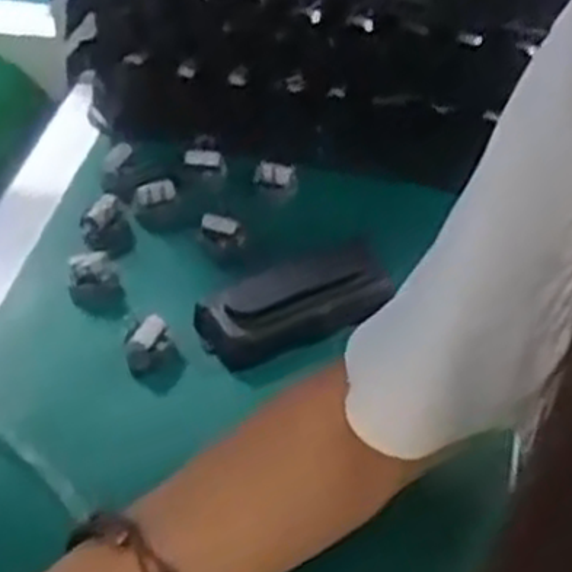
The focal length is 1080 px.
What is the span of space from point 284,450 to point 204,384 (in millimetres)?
136

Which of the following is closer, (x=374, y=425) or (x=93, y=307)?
(x=374, y=425)

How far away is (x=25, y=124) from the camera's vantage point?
32.63 inches

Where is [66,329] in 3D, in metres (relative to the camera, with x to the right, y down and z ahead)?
(-0.124, 0.025, 0.616)

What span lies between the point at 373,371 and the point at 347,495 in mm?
76

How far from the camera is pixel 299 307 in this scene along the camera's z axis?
1.942 ft

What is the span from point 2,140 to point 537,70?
1.894 feet

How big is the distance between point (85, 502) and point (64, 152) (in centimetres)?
32.3

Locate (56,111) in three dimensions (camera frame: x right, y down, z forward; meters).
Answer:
(-0.171, -0.130, 0.810)

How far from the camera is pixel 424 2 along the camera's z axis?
607mm

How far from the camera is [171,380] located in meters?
0.585

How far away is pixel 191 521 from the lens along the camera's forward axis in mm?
434

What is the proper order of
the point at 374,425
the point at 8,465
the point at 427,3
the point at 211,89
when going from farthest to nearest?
the point at 211,89, the point at 427,3, the point at 8,465, the point at 374,425

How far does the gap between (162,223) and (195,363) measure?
0.112 metres

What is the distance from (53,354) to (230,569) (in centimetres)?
20.7

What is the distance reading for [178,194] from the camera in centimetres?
68.3

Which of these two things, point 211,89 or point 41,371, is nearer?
point 41,371

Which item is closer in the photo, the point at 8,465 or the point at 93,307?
the point at 8,465

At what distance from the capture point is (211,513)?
437 millimetres

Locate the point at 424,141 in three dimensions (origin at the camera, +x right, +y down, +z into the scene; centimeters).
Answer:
(8.8, -9.2, 67.9)

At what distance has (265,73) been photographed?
0.684m

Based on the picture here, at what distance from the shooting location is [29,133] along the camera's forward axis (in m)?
0.838

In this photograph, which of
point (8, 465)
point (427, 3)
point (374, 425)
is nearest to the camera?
point (374, 425)
